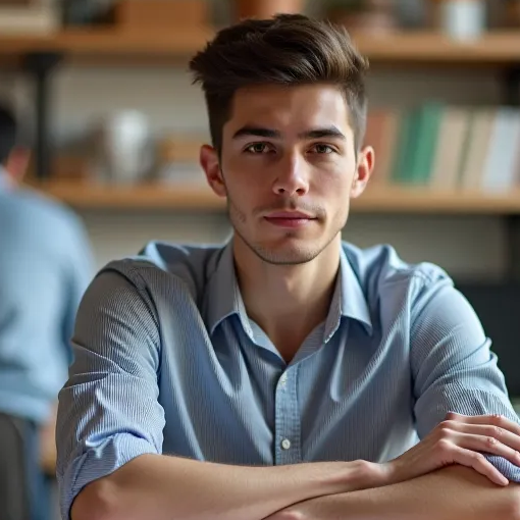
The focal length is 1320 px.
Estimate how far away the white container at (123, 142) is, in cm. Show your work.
Edges: (124, 108), (123, 183)
Actual size: about 22.4 cm
Apparent size = sqrt((124 - 123)^2 + (183 - 108)^2) = 75 px
Depth = focal length * actual size / apparent size = 1320 * 22.4 / 75 = 394.2 cm
